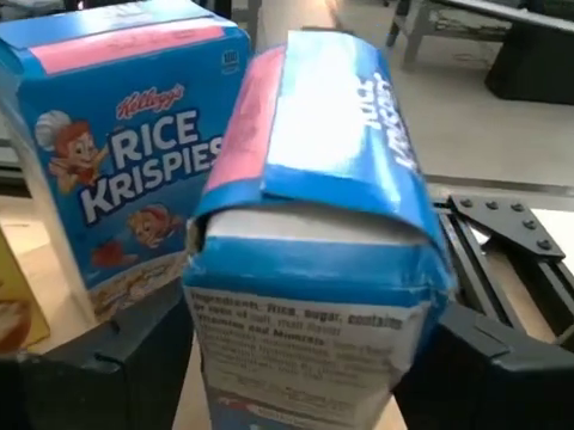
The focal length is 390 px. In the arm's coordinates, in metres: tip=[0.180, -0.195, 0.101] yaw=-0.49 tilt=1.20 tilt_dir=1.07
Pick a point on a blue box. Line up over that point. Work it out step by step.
Blue box: at (316, 239)
Where the gripper would land: (283, 280)
Gap right in the picture ≈ -0.002 m
Gap up in the picture ≈ -0.028 m (as if seen from straight overhead; perspective puts the point's pixel above the landing spot)
Picture right, in the arm's axes = (cos(yaw), sin(yaw)) = (cos(-0.49), sin(-0.49)) = (0.882, -0.471)
Picture up, in the arm's axes = (-sin(yaw), cos(yaw)) = (0.471, 0.882)
Move = gap right * picture right + gap up * picture up = -0.002 * (0.882, -0.471) + (-0.028) * (0.471, 0.882) = (-0.015, -0.024) m
New position = tip + move = (0.180, -0.195) + (-0.015, -0.024) = (0.165, -0.219) m
Distance to move = sqrt((-0.015)^2 + (-0.024)^2) = 0.028 m
Lined up to begin with (within 0.02 m)? 0.028 >= 0.02, so no
